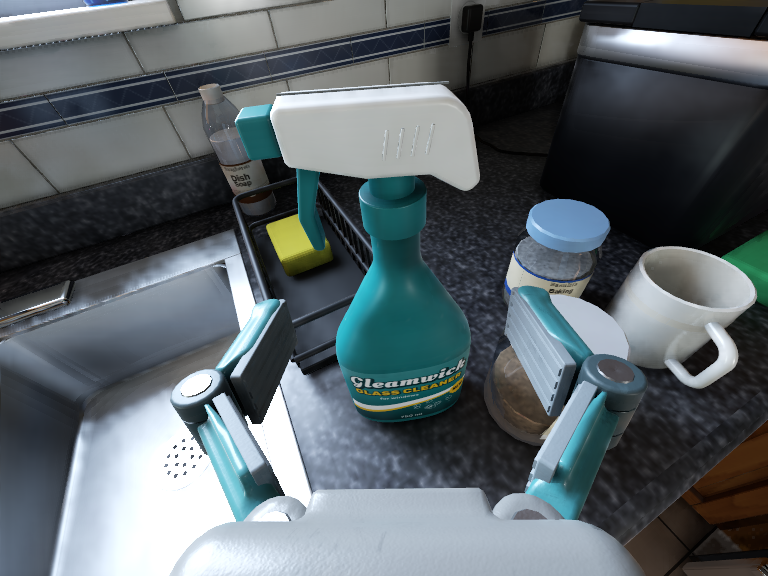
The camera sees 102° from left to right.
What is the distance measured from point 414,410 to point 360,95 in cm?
24.2

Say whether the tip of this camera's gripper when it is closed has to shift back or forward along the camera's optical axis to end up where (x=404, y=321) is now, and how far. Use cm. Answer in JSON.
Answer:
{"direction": "forward", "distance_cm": 5.8}

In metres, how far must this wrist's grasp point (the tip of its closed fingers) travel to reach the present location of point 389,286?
0.044

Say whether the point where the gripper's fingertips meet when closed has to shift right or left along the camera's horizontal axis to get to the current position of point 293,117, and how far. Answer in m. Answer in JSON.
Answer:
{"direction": "left", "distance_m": 0.039}

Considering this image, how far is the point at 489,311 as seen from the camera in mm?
376

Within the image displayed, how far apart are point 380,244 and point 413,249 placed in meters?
0.018

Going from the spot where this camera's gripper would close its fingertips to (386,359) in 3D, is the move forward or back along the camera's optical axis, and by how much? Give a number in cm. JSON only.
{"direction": "forward", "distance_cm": 7.7}

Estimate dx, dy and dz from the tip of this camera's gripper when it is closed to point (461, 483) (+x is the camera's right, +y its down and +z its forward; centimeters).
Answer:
(5.8, 15.0, 12.1)

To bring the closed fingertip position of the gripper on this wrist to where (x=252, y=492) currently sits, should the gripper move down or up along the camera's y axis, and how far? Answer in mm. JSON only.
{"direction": "down", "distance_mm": 35}

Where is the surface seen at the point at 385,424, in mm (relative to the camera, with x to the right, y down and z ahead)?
(1, 130, 295)

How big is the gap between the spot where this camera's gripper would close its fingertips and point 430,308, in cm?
6.1

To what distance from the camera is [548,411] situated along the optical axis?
0.332ft

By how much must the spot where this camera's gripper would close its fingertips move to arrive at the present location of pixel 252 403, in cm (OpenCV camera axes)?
(-5.0, 2.6, -3.3)

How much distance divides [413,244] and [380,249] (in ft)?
0.058

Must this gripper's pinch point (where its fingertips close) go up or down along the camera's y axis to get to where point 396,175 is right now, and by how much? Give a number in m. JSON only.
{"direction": "up", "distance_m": 0.061}

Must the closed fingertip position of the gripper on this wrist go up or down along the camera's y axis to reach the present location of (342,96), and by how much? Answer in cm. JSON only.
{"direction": "up", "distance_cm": 8.5}

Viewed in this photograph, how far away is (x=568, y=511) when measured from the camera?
0.065 m

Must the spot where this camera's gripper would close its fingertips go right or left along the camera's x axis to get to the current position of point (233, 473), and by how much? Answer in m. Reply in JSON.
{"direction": "left", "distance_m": 0.043}

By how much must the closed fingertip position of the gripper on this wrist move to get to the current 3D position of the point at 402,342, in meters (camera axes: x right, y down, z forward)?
(0.006, 0.024, 0.070)

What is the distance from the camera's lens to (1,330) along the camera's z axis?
41.7 centimetres
